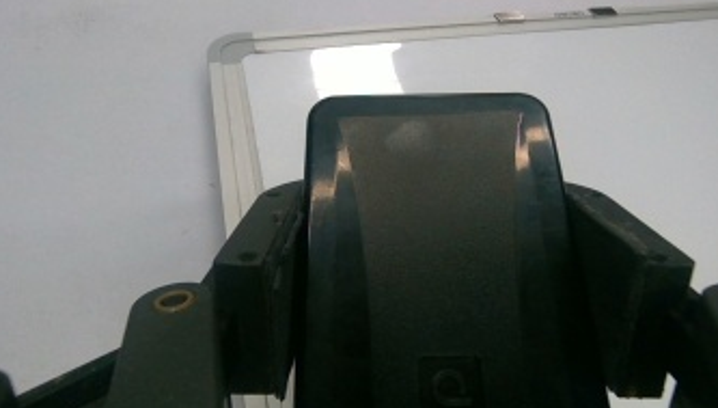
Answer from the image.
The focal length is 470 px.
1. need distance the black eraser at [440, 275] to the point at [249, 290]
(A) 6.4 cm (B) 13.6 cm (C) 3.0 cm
C
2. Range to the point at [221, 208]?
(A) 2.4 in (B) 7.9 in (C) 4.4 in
B
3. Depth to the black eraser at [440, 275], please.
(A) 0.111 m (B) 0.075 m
B
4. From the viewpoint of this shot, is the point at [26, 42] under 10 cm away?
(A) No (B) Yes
A
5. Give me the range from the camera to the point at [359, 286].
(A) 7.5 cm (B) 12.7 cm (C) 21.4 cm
A
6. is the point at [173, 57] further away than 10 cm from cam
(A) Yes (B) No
A
